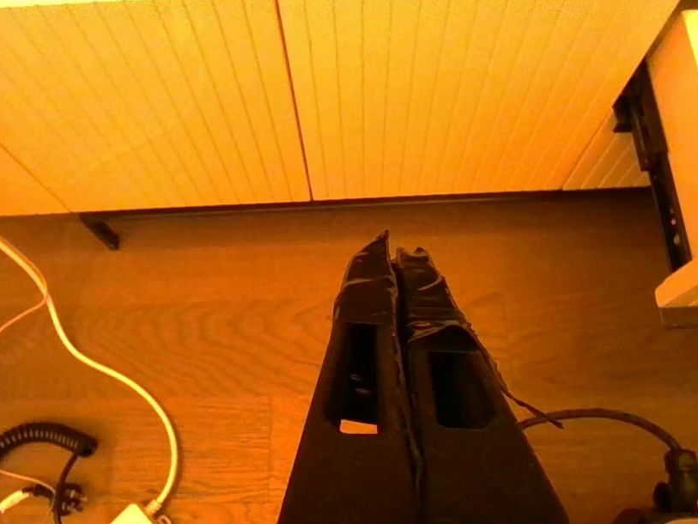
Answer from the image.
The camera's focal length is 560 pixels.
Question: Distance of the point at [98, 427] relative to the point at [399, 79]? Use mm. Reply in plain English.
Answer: The estimated distance from the point at [98, 427] to the point at [399, 79] is 599 millimeters.

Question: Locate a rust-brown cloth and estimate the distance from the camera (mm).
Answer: The camera can't see the rust-brown cloth from here.

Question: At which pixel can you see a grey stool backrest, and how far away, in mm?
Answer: The camera can't see the grey stool backrest from here.

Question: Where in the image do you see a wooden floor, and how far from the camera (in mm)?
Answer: [216, 314], 812 millimeters

